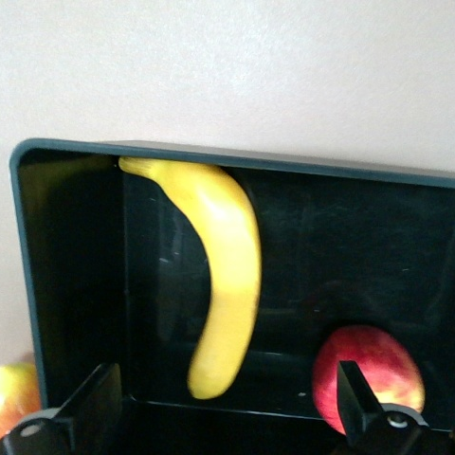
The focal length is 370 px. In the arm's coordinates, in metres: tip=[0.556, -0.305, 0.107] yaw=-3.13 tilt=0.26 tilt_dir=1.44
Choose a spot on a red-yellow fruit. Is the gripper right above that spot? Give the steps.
Red-yellow fruit: at (4, 402)
Going straight down, the gripper lands at: (242, 288)
Error right in the image ~ -0.181 m
Error up in the image ~ -0.095 m
Image right, in the arm's axes = (cos(yaw), sin(yaw)) = (cos(-3.13), sin(-3.13)) = (-1.000, -0.012)
Image up, in the arm's axes = (-sin(yaw), cos(yaw)) = (0.012, -1.000)
Move = error right * image right + error up * image up = -0.181 * (-1.000, -0.012) + (-0.095) * (0.012, -1.000) = (0.180, 0.097) m
New position = tip + move = (0.556, -0.305) + (0.180, 0.097) = (0.736, -0.208) m
Length of the move = sqrt(0.180**2 + 0.097**2) = 0.204 m
Lined up (within 0.02 m)? 0.204 >= 0.02, so no
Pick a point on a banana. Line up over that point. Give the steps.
Banana: at (227, 271)
Going straight down, the gripper lands at: (242, 288)
Error right in the image ~ -0.010 m
Error up in the image ~ 0.012 m
Image right, in the arm's axes = (cos(yaw), sin(yaw)) = (cos(-3.13), sin(-3.13)) = (-1.000, -0.012)
Image up, in the arm's axes = (-sin(yaw), cos(yaw)) = (0.012, -1.000)
Move = error right * image right + error up * image up = -0.010 * (-1.000, -0.012) + 0.012 * (0.012, -1.000) = (0.010, -0.012) m
New position = tip + move = (0.556, -0.305) + (0.010, -0.012) = (0.566, -0.317) m
Length of the move = sqrt(0.010**2 + (-0.012)**2) = 0.016 m
Lined up to begin with (within 0.02 m)? 0.016 < 0.02, so yes
